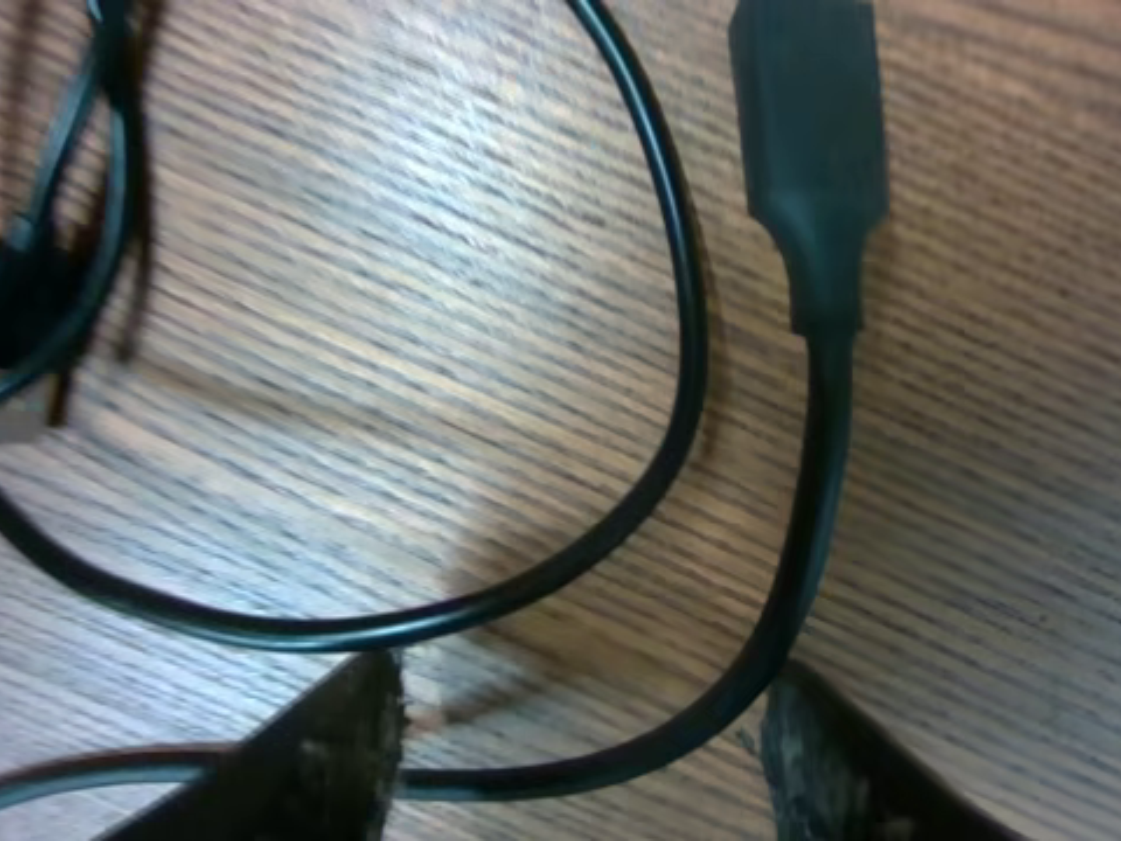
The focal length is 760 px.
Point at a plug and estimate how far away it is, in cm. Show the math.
Pixel: (806, 68)
Endpoints: (747, 172), (886, 156)
Apparent size = sqrt((886 - 747)^2 + (172 - 156)^2) = 140 px
Physical size: about 1.6 cm
Distance = focal length * physical size / apparent size = 760 * 1.6 / 140 = 8.7 cm
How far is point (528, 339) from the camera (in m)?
0.105
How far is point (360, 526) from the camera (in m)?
0.113
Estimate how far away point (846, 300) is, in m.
0.090
